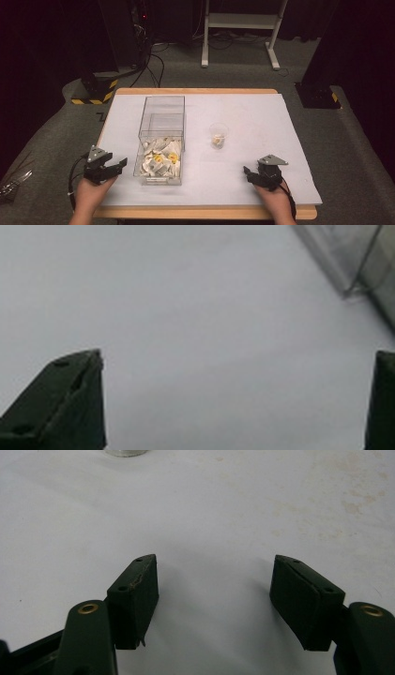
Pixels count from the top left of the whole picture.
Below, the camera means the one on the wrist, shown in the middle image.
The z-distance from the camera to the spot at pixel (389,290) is 174 mm.
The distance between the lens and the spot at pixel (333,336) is 179 mm.
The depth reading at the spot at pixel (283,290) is 192 mm.
